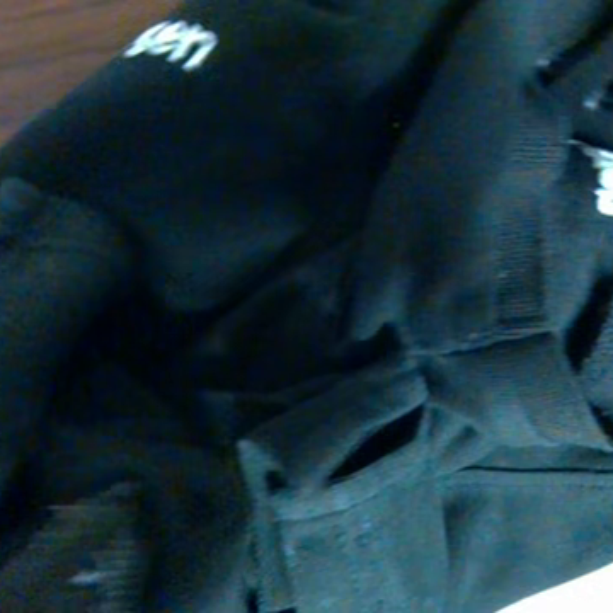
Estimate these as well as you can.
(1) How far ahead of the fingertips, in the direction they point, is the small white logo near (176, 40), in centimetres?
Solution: Around 6.7 cm
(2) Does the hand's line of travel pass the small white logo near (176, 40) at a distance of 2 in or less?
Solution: No
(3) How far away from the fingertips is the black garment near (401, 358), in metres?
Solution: Around 0.046 m
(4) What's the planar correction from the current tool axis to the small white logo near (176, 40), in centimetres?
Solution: 4.7 cm to the left and 7.2 cm up
